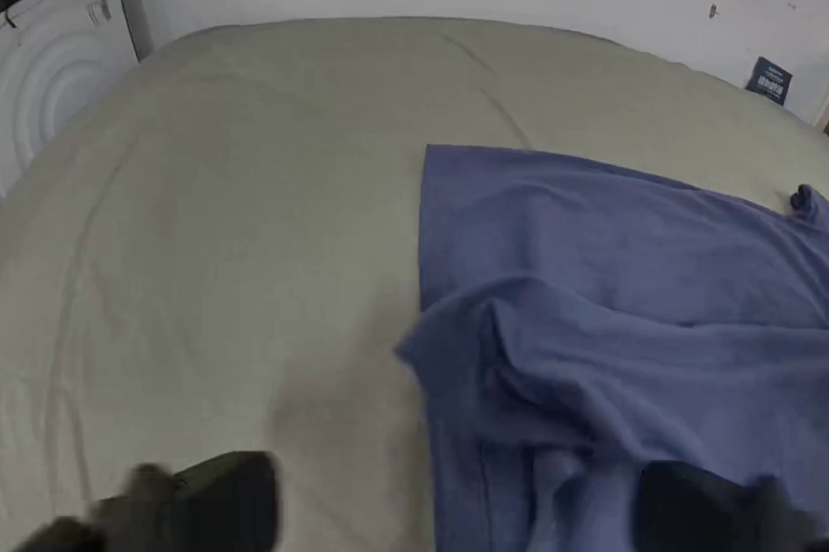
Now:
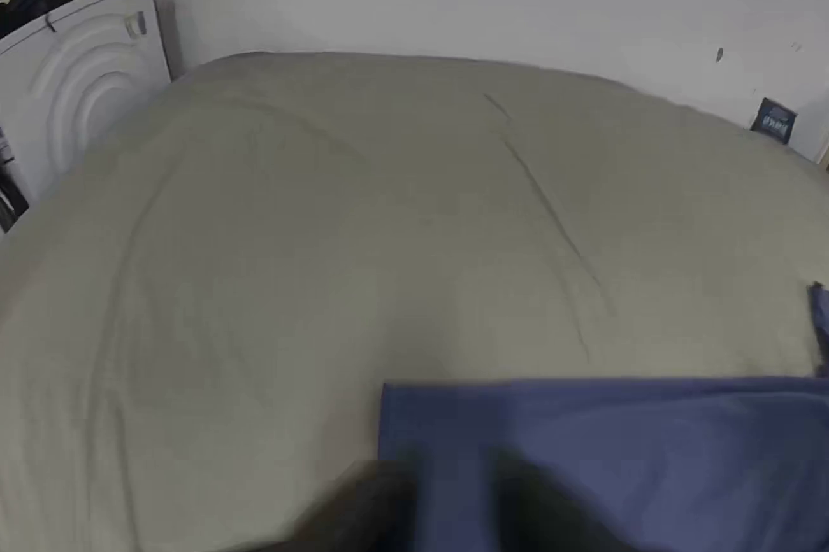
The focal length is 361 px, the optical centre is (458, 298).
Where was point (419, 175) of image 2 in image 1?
[387, 130]
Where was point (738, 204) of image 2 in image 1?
[735, 158]
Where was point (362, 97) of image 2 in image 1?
[330, 57]
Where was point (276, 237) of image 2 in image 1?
[231, 206]
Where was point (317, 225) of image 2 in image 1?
[274, 189]
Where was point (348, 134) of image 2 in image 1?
[312, 94]
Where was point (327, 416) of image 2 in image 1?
[279, 401]
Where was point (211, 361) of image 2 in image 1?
[160, 347]
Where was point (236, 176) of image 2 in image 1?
[194, 147]
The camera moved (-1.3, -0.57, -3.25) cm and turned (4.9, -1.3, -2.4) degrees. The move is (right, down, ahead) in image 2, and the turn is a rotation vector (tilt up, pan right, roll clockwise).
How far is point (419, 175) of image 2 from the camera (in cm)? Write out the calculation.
In image 1: (387, 130)
Lens distortion: too large to triangulate
Depth: about 35.5 cm
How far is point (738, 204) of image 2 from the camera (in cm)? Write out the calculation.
In image 1: (735, 158)
Lens distortion: too large to triangulate
Depth: about 42.0 cm
